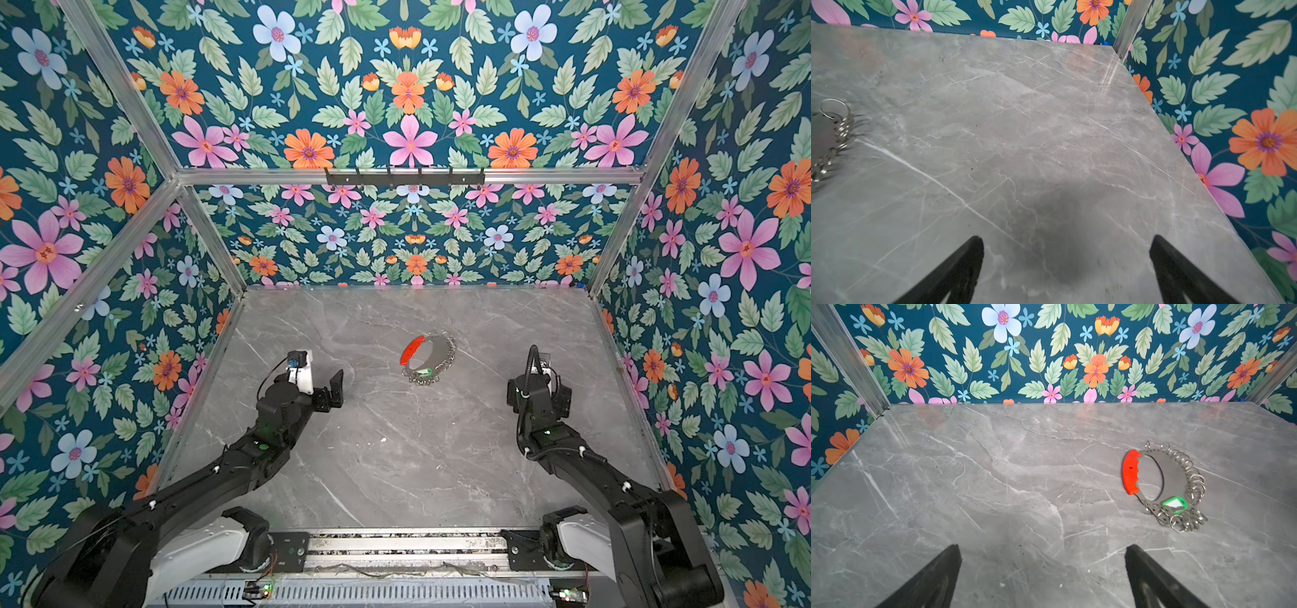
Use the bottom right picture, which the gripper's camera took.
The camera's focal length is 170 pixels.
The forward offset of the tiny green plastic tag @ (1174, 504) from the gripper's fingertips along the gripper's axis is 15.7 cm.
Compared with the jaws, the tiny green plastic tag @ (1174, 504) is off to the right.
